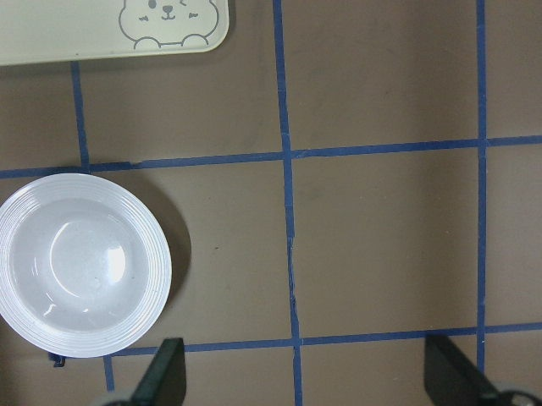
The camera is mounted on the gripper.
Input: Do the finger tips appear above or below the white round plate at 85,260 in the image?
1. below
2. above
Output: 1.
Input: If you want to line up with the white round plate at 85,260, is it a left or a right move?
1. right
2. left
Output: 2.
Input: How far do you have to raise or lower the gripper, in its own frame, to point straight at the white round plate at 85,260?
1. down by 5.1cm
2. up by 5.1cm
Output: 1.
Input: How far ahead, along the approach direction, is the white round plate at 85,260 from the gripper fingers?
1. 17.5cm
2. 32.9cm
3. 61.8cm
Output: 2.
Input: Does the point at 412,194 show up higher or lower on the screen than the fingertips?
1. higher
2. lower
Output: 1.
